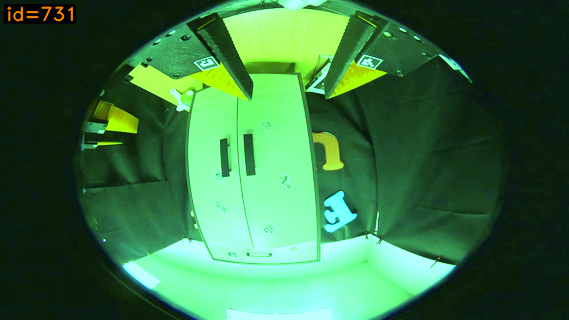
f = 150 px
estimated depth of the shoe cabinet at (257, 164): 448 mm
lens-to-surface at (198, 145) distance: 463 mm
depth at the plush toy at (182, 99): 600 mm
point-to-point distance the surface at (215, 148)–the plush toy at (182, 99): 509 mm
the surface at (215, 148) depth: 457 mm
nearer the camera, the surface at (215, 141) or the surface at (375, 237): the surface at (215, 141)
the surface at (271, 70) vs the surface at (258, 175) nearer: the surface at (258, 175)
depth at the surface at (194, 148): 464 mm
